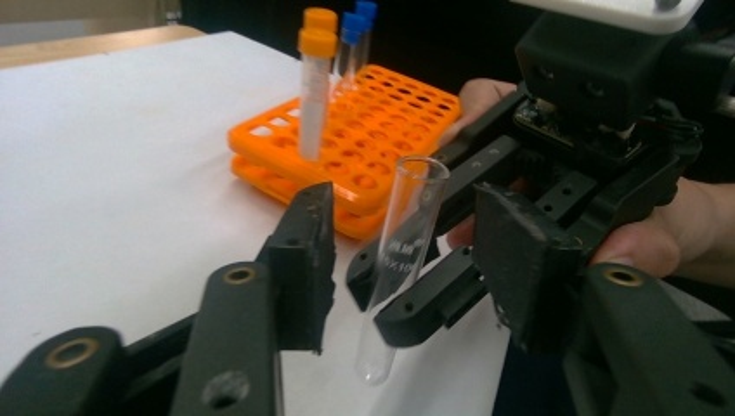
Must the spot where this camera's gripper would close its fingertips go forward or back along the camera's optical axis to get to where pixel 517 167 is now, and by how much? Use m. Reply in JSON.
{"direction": "forward", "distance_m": 0.050}

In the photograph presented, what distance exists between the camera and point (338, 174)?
26.4 centimetres

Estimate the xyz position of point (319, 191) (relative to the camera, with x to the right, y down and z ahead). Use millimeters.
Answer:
(-13, -5, 102)

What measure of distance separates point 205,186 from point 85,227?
81 millimetres

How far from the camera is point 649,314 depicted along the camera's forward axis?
5.7cm

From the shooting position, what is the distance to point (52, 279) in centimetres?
20.5

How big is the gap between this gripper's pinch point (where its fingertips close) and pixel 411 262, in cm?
1.8

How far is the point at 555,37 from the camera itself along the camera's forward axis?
0.127 meters

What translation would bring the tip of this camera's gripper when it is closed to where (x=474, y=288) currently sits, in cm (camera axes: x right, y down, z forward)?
(2.6, 2.5, 1.5)

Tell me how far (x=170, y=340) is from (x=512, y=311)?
0.220ft

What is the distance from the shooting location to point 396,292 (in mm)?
124

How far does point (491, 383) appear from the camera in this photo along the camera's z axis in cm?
21.3

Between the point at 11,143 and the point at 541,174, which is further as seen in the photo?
the point at 11,143

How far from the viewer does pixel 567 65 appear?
0.123 metres

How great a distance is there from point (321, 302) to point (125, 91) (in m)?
0.392

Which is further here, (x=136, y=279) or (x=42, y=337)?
(x=136, y=279)

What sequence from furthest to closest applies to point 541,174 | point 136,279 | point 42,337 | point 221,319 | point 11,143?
1. point 11,143
2. point 136,279
3. point 42,337
4. point 541,174
5. point 221,319

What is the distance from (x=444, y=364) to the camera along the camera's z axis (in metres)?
0.217

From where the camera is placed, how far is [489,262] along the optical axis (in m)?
0.091

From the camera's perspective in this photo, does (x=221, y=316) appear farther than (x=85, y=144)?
No

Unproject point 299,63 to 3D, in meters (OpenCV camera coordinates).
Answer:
(-0.095, -0.202, 0.524)

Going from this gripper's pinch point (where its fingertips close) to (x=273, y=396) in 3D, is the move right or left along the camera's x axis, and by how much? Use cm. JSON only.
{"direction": "left", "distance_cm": 2.2}

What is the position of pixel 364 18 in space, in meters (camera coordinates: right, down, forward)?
(-0.002, -0.145, 0.286)

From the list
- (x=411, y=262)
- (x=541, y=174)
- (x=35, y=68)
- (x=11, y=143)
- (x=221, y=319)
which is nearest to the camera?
(x=221, y=319)

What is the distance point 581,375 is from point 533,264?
2.0 centimetres

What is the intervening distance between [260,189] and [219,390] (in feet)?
0.864

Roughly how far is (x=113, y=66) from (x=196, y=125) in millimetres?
148
